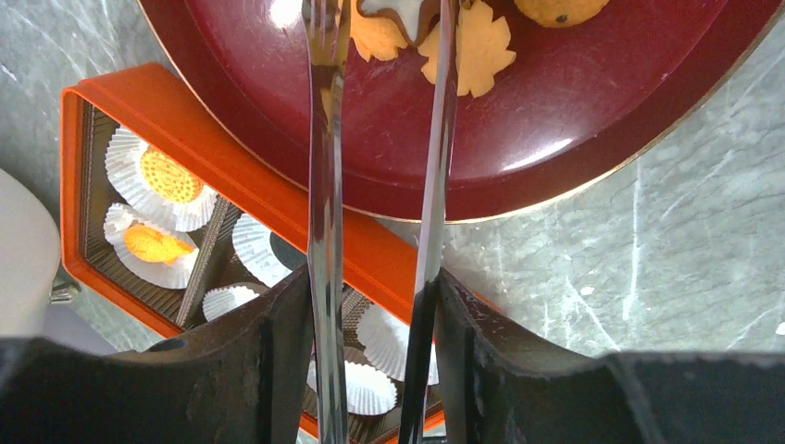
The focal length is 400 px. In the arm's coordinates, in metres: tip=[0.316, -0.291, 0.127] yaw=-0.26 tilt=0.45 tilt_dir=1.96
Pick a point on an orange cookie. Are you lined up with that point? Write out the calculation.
Orange cookie: at (486, 55)
Going straight down, the gripper lands at: (375, 271)
Offset right in the image ≈ 0.025 m
Offset up in the image ≈ 0.066 m
Image right, in the arm's axes = (cos(yaw), sin(yaw)) = (cos(-0.26), sin(-0.26)) = (0.966, -0.257)
Image up, in the arm's axes = (-sin(yaw), cos(yaw)) = (0.257, 0.966)
Move = offset right × image right + offset up × image up = 0.025 × (0.966, -0.257) + 0.066 × (0.257, 0.966) = (0.041, 0.057) m
Target = tip + move = (0.316, -0.291) + (0.041, 0.057) = (0.357, -0.234) m
Length of the move = √(0.041² + 0.057²) = 0.070 m
Lined up (within 0.02 m)? 0.070 ≥ 0.02, so no
